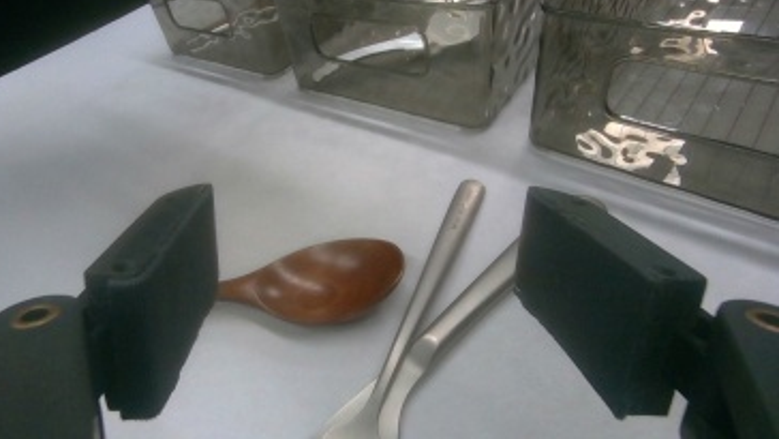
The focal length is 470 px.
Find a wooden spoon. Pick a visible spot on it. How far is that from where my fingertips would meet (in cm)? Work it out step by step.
Where the fingertips would meet: pixel (361, 209), depth: about 11.2 cm
Wooden spoon: pixel (326, 283), depth: about 19.2 cm
Forward = object depth - fingertip depth = 19.2 - 11.2 = 8.0 cm
Right of the fingertips: about -0.8 cm
Down from the fingertips: about 3.5 cm
Distance = sqrt(forward^2 + right^2 + down^2) = sqrt(8.0^2 + (-0.8)^2 + 3.5^2) = 8.8 cm
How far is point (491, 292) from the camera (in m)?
0.189
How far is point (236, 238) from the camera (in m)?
0.247
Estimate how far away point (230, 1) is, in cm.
34.5
